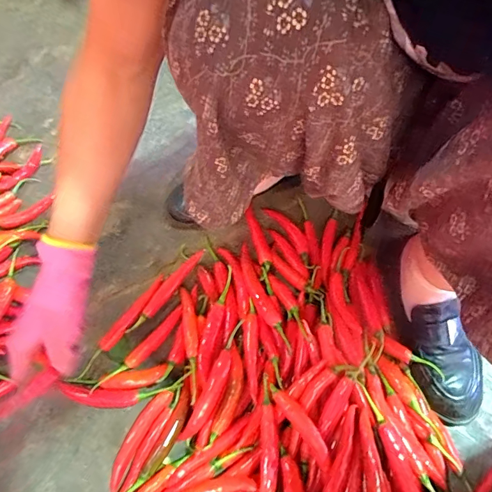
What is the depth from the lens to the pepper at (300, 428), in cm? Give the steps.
Edges: (272, 390), (328, 469)
True size across the line of sight ≈ 10.9 cm
Size in pixels = √((328 - 272)² + (469 - 390)²) = 97 px
Focal length ≈ 410 px
Distance = focal length × true size / size in pixels = 410 × 10.9 / 97 = 46.1 cm
